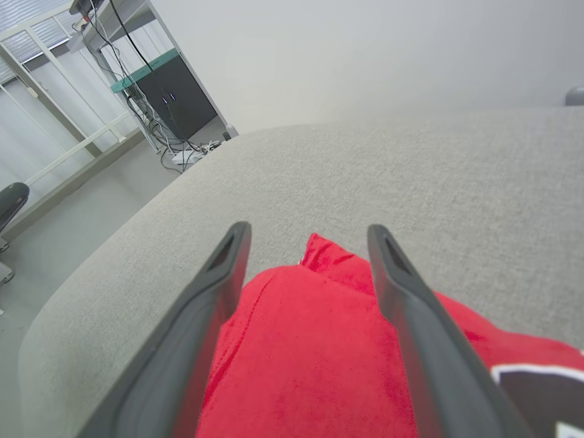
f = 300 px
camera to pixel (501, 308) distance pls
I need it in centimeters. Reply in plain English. The depth of pixel (501, 308) is 13.8 cm.
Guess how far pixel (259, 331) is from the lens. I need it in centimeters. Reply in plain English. Pixel (259, 331) sits 16.5 cm from the camera.
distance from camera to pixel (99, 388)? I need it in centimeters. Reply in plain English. In this image, the depth of pixel (99, 388) is roughly 23.4 cm.
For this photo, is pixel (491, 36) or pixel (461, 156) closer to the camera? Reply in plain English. Between pixel (491, 36) and pixel (461, 156), the one closer to the camera is pixel (461, 156).
